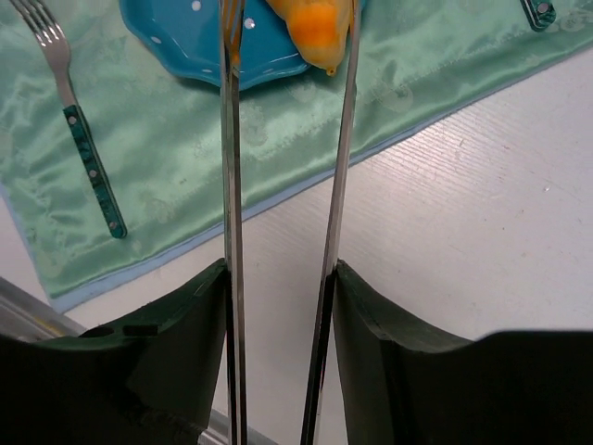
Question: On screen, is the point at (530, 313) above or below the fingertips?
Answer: Below

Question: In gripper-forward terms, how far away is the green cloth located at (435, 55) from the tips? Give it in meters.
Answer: About 0.165 meters

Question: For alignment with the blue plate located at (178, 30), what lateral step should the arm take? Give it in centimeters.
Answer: 8.3 centimeters to the left

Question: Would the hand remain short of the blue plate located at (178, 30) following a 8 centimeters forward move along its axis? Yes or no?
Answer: Yes

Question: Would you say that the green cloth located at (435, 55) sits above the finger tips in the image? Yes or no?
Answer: Yes

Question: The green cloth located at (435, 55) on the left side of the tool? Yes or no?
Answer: No

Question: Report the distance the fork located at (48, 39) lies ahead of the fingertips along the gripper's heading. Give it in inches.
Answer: About 8.7 inches

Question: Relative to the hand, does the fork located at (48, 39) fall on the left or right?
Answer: Left

